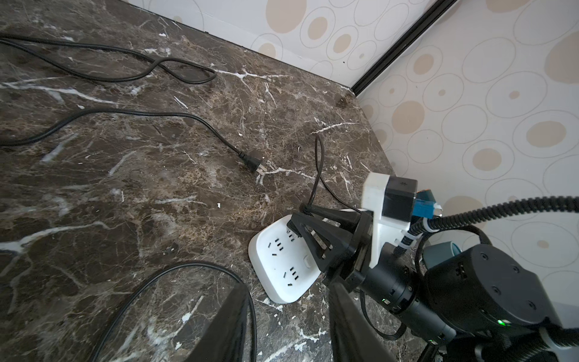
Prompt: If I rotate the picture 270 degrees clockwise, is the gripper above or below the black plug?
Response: above

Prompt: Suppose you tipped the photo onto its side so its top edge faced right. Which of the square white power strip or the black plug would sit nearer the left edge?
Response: the square white power strip

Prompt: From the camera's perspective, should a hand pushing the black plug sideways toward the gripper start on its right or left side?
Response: left

